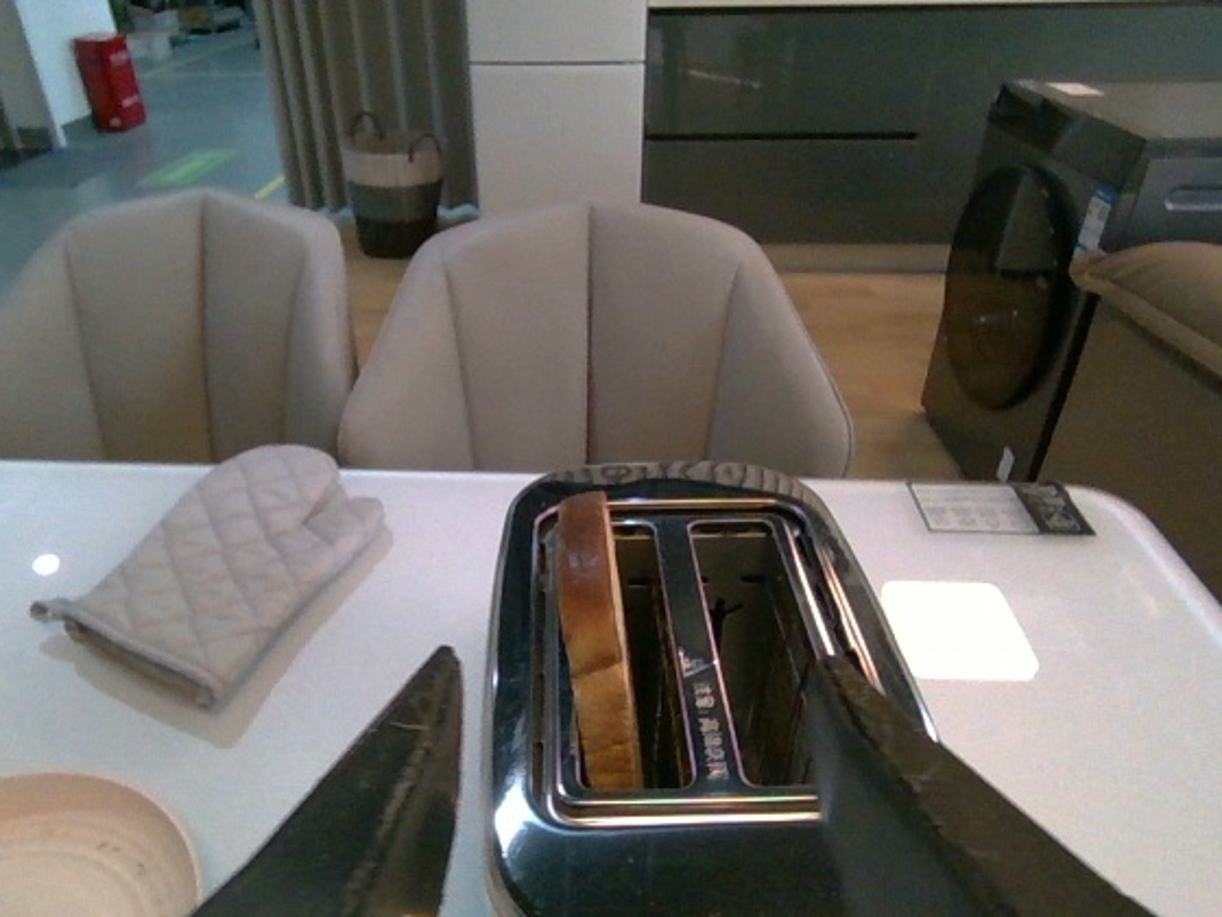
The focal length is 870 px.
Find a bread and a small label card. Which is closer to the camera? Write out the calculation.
Bread: pixel (594, 645), depth ≈ 29.6 cm
Small label card: pixel (996, 507), depth ≈ 74.1 cm
Depths: 29.6 < 74.1
Closer to the camera: bread
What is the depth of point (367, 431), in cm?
84.4
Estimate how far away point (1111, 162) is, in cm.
156.8
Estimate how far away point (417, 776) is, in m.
0.077
